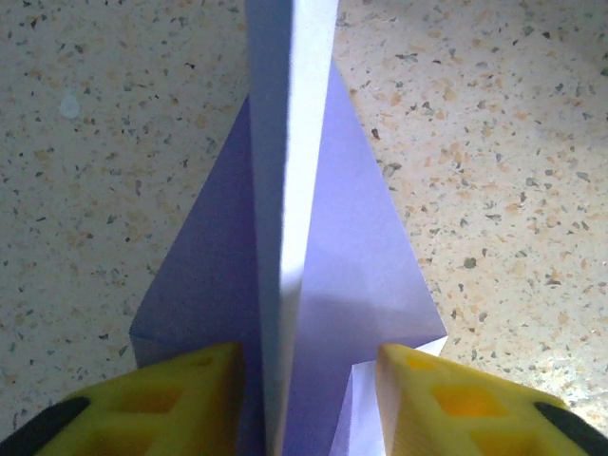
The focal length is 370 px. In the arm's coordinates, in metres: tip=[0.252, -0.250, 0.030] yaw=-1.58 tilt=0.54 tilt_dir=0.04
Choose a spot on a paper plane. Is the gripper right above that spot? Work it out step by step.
Paper plane: at (332, 266)
Spot straight below the gripper: (309, 357)
Offset right in the picture ≈ 0.006 m
Offset up in the picture ≈ 0.024 m
Picture right, in the arm's axes = (cos(yaw), sin(yaw)) = (cos(-1.58), sin(-1.58)) = (-0.009, -1.000)
Picture up, in the arm's axes = (-sin(yaw), cos(yaw)) = (1.000, -0.009)
Move = offset right · picture right + offset up · picture up = 0.006 · (-0.009, -1.000) + 0.024 · (1.000, -0.009) = (0.024, -0.006) m
New position = tip + move = (0.252, -0.250) + (0.024, -0.006) = (0.276, -0.256) m
Distance to move = √(0.024² + (-0.006)²) = 0.025 m
Lined up (within 0.02 m)? 0.025 ≥ 0.02, so no
